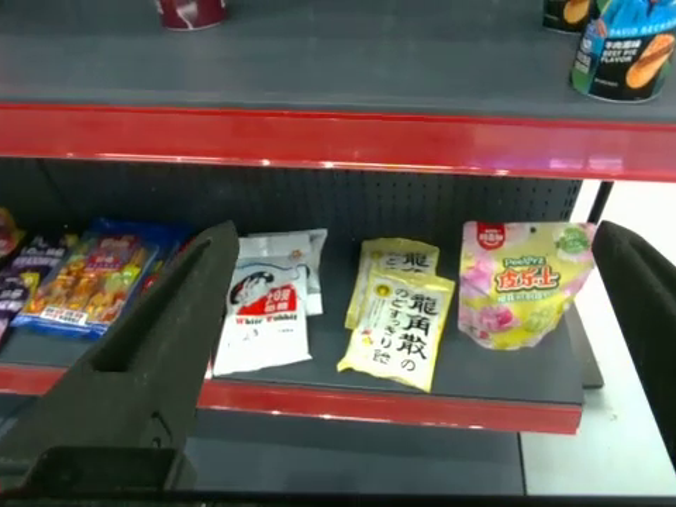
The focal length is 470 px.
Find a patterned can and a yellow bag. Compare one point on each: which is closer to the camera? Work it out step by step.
Patterned can: at (634, 30), depth ≈ 30.4 cm
Yellow bag: at (396, 337), depth ≈ 67.9 cm
Comparison: 30.4 < 67.9
Closer to the camera: patterned can
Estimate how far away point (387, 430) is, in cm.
102.3
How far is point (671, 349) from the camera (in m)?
0.092
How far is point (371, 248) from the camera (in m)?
0.812
